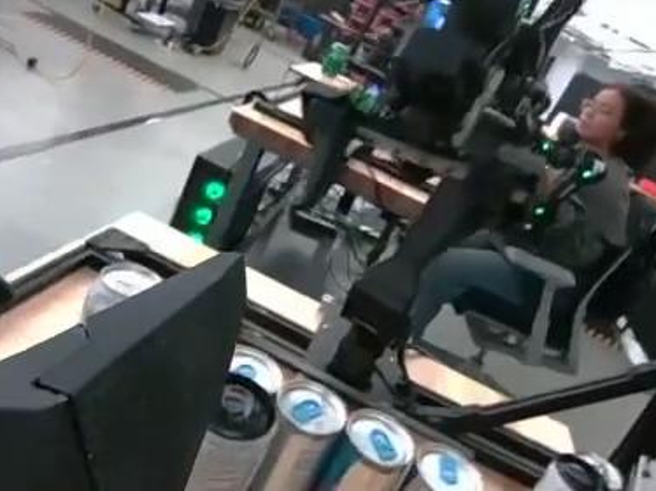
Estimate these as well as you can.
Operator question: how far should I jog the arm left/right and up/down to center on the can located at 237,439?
Left by 10.0cm, down by 19.4cm
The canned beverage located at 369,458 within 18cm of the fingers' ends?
No
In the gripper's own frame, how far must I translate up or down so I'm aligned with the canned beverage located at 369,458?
Down by 25.5cm
